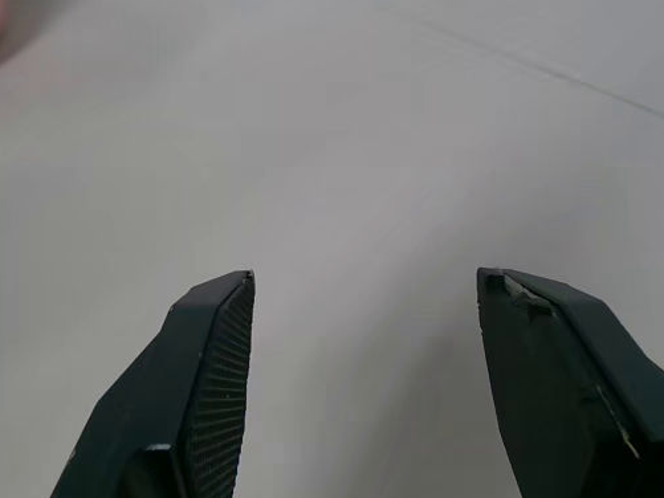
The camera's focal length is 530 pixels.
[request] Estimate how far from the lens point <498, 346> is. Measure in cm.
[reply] 9.2cm
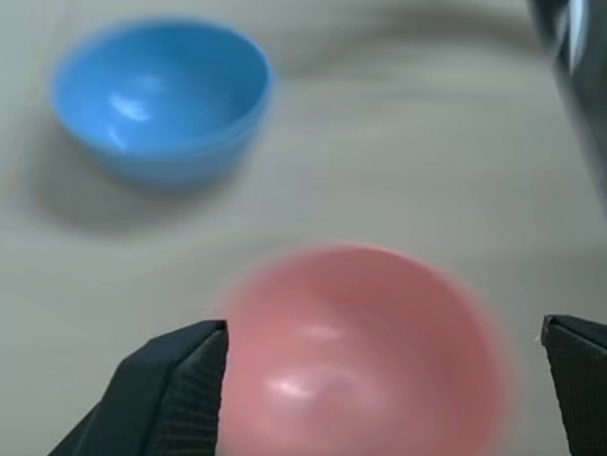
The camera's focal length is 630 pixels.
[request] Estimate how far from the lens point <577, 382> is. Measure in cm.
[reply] 8.7cm
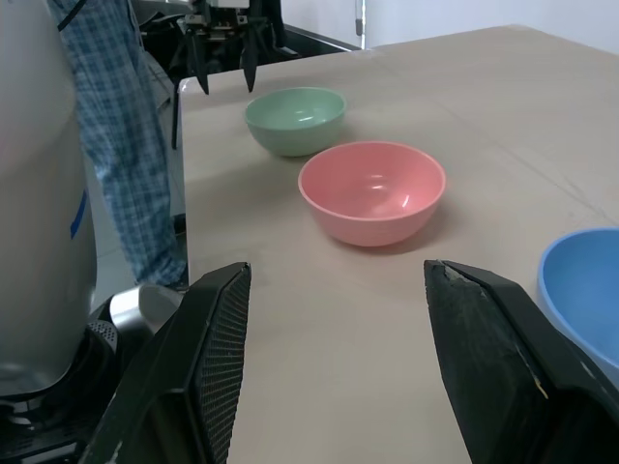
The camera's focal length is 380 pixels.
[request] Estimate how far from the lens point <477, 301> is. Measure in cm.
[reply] 7.4cm
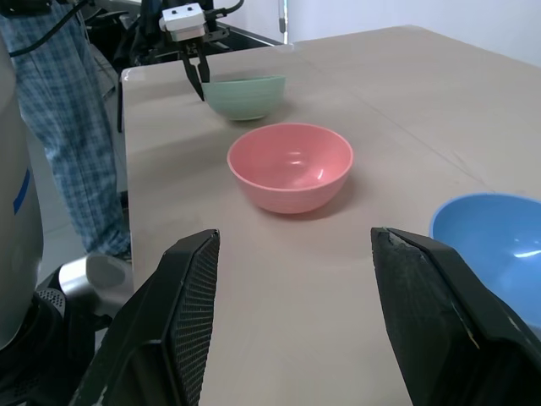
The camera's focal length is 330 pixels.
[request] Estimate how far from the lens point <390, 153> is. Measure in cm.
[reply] 42.9cm
